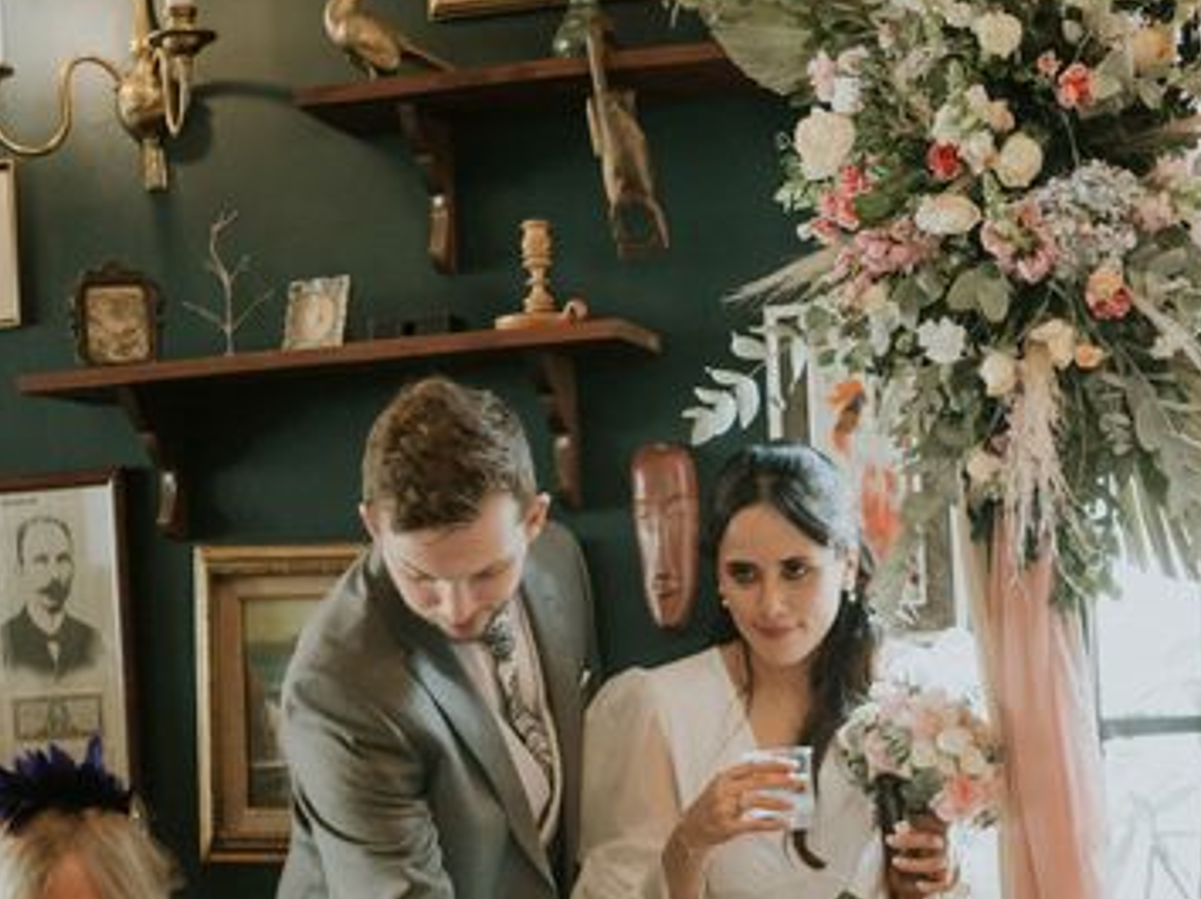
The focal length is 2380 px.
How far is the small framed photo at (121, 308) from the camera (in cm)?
376.6
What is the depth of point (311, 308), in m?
3.709
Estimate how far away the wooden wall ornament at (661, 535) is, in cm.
353.7
